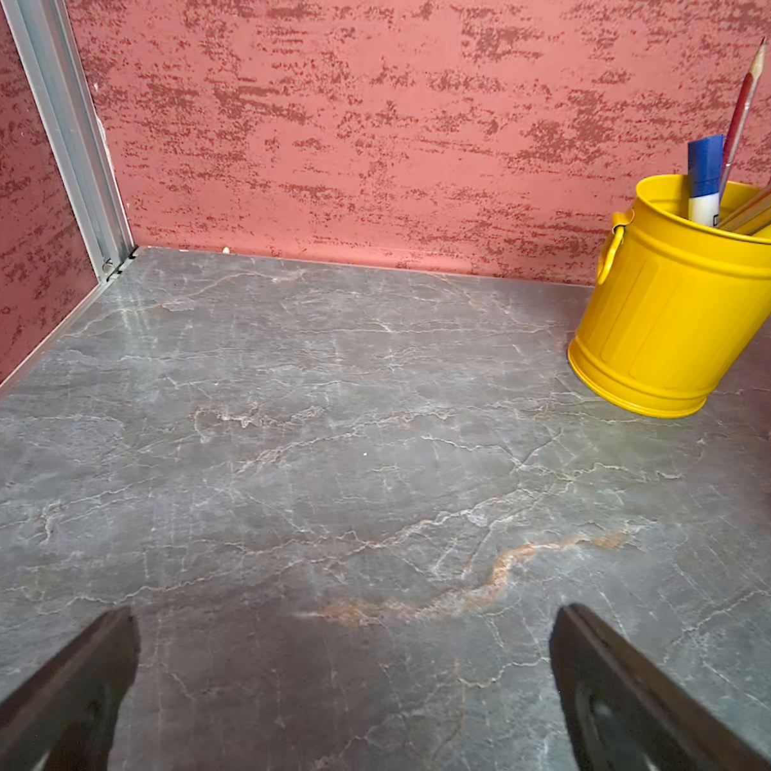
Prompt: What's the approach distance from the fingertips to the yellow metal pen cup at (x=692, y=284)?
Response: 17.1 cm

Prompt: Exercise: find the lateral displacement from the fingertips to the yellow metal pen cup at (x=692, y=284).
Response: 19.1 cm to the right

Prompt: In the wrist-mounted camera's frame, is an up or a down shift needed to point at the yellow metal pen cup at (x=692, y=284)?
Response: up

